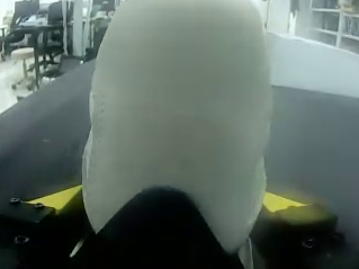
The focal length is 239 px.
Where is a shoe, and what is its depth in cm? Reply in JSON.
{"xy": [178, 115], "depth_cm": 6.3}
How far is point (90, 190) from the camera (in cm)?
7.2
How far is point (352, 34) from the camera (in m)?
2.896
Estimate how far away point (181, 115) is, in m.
0.063
